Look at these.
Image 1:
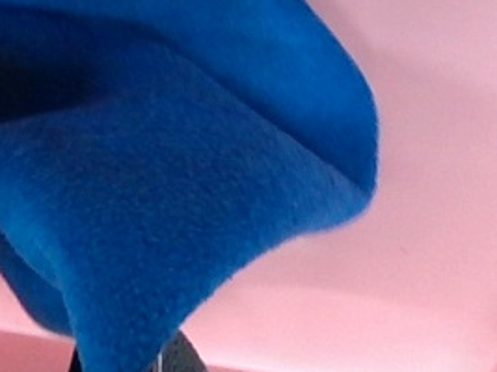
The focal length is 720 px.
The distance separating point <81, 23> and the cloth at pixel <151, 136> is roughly 2 in.
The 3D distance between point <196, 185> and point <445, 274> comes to 7 in.
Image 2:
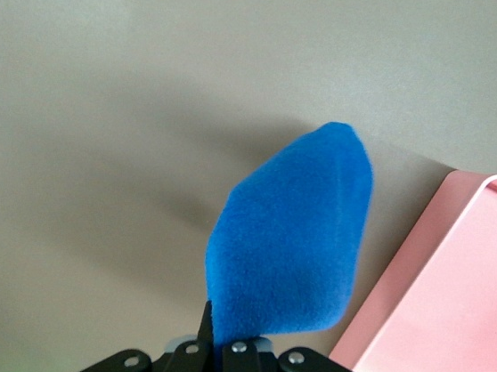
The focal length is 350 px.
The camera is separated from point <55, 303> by 21 in.
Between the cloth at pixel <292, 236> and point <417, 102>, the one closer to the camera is the cloth at pixel <292, 236>.
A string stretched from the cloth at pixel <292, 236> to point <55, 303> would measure 21 in.
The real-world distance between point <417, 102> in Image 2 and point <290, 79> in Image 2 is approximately 6 in.
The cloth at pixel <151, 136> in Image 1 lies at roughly 6 in from the camera.
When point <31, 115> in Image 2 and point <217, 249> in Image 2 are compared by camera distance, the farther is point <31, 115> in Image 2.
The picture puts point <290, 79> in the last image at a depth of 16 in.
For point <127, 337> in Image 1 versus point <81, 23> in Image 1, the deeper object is point <81, 23> in Image 1.
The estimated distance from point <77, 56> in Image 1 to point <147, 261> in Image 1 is 3 in.
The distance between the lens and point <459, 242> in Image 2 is 16 in.
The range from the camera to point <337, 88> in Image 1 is 9 in.
